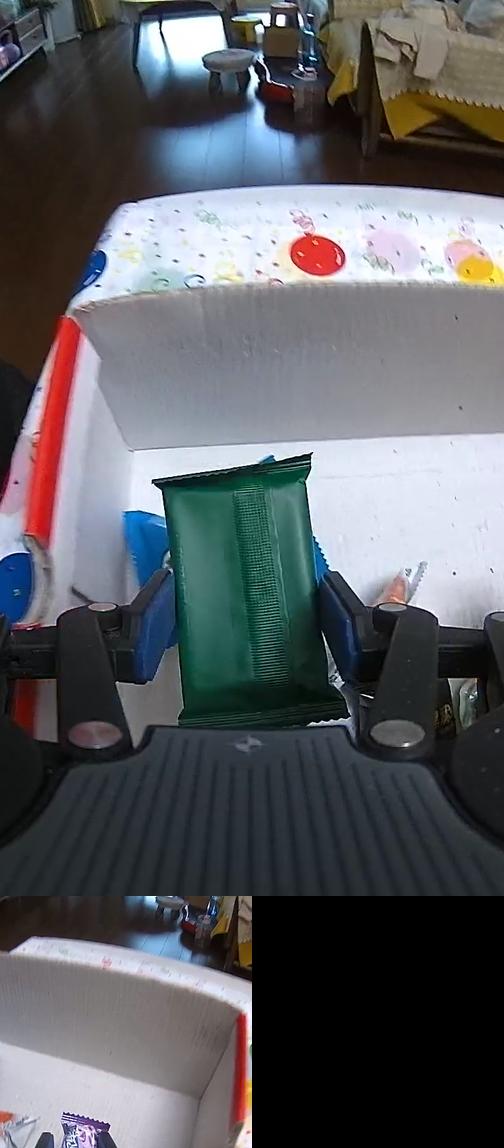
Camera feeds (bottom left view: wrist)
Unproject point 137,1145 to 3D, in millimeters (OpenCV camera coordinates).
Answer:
(11, 99, 223)

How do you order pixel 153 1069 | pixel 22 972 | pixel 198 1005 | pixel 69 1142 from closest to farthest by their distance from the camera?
pixel 69 1142, pixel 198 1005, pixel 22 972, pixel 153 1069

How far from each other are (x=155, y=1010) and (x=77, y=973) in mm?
66

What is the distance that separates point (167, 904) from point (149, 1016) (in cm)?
262.5

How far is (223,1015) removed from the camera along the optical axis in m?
0.20

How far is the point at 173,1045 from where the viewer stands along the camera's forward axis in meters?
0.24

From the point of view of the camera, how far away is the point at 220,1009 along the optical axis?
0.20m

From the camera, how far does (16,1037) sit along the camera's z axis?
0.28 metres

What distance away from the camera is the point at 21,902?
108.65 inches

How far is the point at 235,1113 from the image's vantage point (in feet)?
0.46

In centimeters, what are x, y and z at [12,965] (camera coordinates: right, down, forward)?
(-9.3, -5.0, 23.0)

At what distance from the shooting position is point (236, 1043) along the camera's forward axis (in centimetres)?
18.3

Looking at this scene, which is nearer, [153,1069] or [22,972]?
[22,972]

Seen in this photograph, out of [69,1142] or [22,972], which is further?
[22,972]

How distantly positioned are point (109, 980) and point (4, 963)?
0.09 meters

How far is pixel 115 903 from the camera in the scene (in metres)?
2.83

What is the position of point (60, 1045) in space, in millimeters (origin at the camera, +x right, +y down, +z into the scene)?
(-62, 22, 272)

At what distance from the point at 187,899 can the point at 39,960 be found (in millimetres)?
2963

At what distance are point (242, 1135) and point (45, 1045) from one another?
0.21 metres

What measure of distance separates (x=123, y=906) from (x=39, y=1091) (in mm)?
2806

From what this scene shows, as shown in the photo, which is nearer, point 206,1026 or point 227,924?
point 206,1026

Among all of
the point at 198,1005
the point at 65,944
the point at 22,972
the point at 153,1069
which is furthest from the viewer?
the point at 65,944

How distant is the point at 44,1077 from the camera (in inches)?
10.38
